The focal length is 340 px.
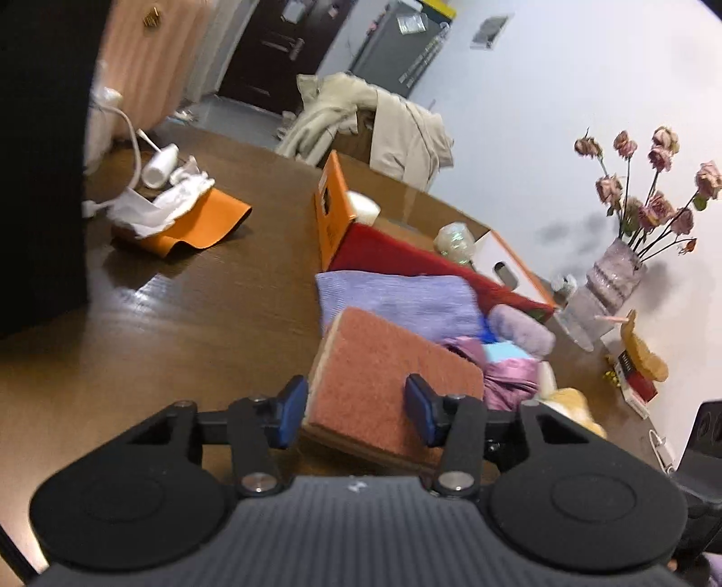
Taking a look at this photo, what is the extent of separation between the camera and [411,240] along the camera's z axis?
1.670 feet

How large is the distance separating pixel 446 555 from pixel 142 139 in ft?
1.700

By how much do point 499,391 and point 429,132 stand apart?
3.305ft

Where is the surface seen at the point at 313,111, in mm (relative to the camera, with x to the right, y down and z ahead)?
(-146, -600, 942)

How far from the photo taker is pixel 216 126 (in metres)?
2.705

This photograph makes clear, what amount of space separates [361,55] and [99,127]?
282.6 centimetres

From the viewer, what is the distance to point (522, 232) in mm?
1158

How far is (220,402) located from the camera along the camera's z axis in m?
0.183

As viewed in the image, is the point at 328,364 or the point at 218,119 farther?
the point at 218,119

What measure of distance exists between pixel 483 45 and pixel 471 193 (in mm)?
1220

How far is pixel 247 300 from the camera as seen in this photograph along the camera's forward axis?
25.6 centimetres

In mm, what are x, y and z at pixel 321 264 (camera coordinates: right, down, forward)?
(-39, -37, 346)

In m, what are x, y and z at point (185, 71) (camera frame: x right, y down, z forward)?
(-0.249, -0.327, 0.350)

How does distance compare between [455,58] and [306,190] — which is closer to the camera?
[306,190]

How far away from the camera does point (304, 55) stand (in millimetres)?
3462

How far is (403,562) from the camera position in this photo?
0.127 ft

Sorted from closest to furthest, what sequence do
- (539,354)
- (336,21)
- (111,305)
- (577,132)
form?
(111,305), (539,354), (577,132), (336,21)

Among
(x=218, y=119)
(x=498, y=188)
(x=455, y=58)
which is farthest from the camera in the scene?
(x=218, y=119)

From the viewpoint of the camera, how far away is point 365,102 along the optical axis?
0.957 meters

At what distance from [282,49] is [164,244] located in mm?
4528

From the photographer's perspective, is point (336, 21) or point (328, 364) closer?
point (328, 364)

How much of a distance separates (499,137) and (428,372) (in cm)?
160.6

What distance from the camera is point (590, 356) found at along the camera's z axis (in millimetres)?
588
